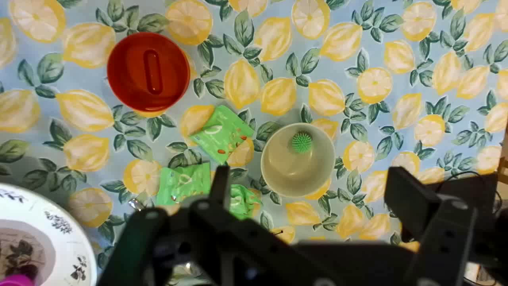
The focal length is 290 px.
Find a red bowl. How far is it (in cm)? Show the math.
Position in the image: (131, 75)
Endpoints: (118, 42), (177, 101)
Size in the image = √((177 - 118)² + (101 - 42)²) = 83 px
Physical size ≈ 12.8 cm
Distance from the camera = focal length × physical size / size in the image = 290 × 12.8 / 83 = 44.7 cm
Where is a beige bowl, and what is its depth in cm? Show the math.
Position in the image: (279, 168)
Endpoints: (296, 197), (298, 123)
Size in the image = √((298 - 296)² + (197 - 123)²) = 74 px
Physical size ≈ 14.3 cm
Distance from the camera = focal length × physical size / size in the image = 290 × 14.3 / 74 = 56.0 cm
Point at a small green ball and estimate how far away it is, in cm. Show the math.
Position in the image: (301, 142)
Endpoints: (301, 131), (301, 152)
Size in the image = 152 - 131 = 21 px
Physical size ≈ 4.3 cm
Distance from the camera = focal length × physical size / size in the image = 290 × 4.3 / 21 = 59.4 cm
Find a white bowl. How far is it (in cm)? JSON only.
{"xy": [70, 246], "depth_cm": 53.8}
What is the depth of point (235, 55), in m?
0.53
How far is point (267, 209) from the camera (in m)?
0.62
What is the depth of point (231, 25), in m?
0.52
